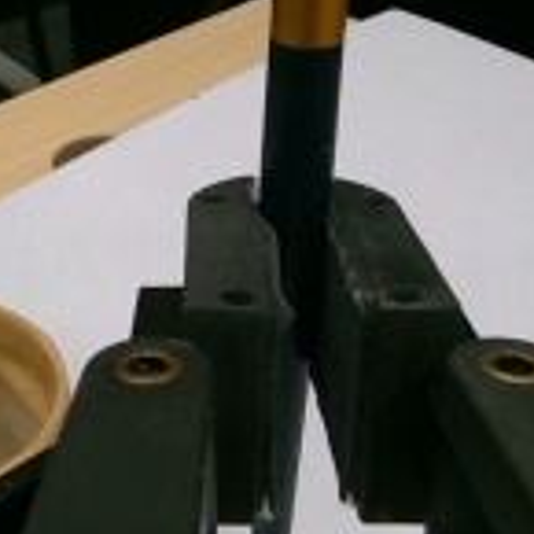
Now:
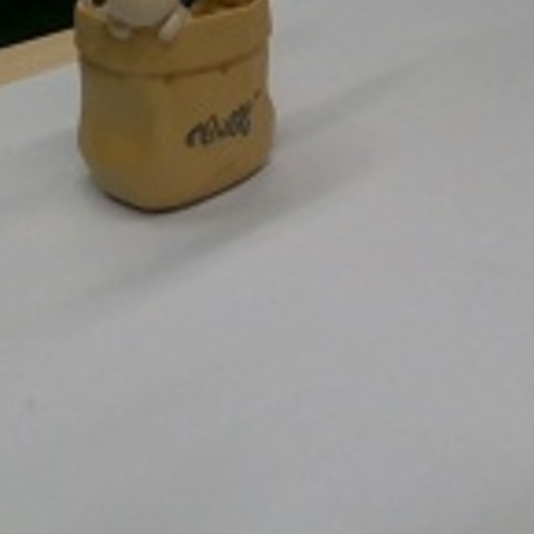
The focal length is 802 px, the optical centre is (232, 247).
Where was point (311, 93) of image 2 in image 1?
hidden
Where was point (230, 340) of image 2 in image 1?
out of view
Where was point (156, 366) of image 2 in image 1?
out of view
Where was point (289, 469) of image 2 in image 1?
out of view
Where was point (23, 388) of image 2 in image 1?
out of view
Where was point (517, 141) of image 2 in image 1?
hidden
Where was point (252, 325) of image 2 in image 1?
out of view
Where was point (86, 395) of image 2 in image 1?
out of view
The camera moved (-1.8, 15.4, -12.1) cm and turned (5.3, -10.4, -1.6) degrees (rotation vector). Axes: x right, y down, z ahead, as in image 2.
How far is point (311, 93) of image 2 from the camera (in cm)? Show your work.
Same point in image 1: hidden, so can't triangulate
Estimated depth: about 41.5 cm
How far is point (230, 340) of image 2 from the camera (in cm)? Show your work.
Same point in image 1: out of view, so can't triangulate
Estimated depth: about 26.5 cm
